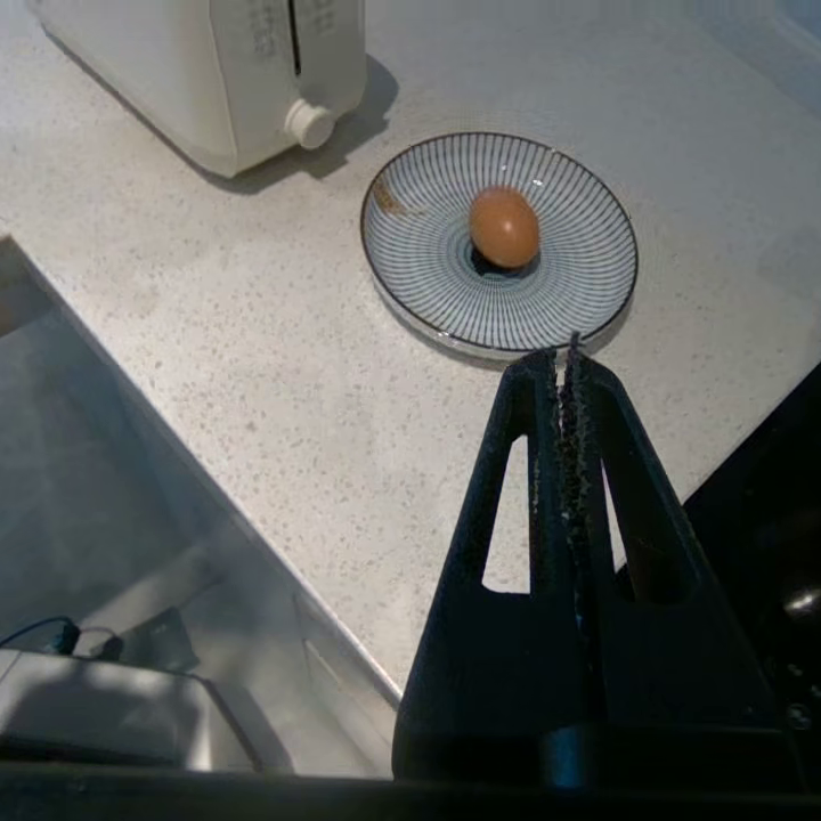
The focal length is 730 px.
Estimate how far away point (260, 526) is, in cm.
37.9
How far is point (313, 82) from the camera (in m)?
0.458
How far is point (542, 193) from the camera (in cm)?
51.9
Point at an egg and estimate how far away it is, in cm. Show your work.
Location: (504, 225)
Edges: (504, 186), (504, 267)
Apparent span = 267 - 186 = 81 px
Physical span ≈ 5.2 cm
Distance = focal length × physical span / apparent span = 730 × 5.2 / 81 = 46.9 cm
